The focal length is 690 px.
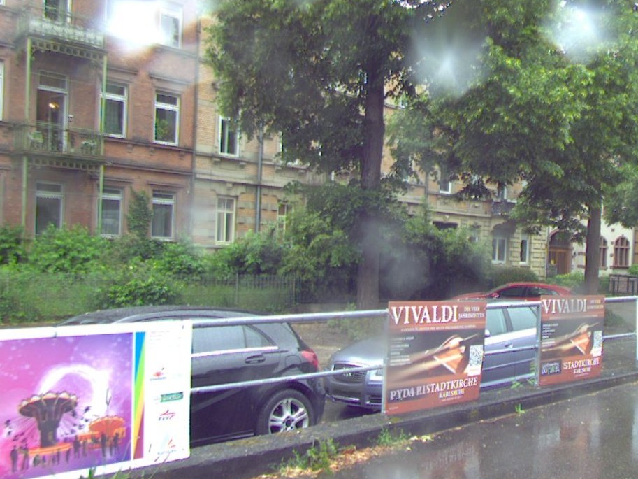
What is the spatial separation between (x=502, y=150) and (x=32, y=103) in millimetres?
17939

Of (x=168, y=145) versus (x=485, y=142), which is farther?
(x=168, y=145)

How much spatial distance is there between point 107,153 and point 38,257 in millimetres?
5156

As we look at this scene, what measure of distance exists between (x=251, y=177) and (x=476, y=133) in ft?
57.9

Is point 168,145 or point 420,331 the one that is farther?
point 168,145

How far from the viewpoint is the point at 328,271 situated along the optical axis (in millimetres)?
23124

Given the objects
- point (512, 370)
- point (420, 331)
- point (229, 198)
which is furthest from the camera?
point (229, 198)

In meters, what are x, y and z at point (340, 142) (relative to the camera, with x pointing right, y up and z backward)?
(0.51, 2.11, -15.81)

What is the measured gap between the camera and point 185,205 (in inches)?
1095

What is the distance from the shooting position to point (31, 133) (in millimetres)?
24038

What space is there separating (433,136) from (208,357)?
18438 mm

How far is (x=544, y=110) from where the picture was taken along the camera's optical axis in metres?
11.4

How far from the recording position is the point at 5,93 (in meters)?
23.9

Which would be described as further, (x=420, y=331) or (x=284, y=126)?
(x=284, y=126)

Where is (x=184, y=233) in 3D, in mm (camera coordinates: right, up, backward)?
(-5228, 224, -27809)

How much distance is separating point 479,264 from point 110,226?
14.7m

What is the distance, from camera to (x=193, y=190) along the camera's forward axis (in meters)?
28.0

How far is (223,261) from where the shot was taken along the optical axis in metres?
23.9

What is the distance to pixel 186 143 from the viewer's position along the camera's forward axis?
27.8 m

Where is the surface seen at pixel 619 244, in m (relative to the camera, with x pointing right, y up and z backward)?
(21.98, -0.34, -49.19)

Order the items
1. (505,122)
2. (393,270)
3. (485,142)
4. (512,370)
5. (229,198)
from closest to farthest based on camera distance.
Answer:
(512,370)
(505,122)
(485,142)
(393,270)
(229,198)

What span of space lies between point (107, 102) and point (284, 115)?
480 inches

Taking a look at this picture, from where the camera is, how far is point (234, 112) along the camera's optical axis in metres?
17.8
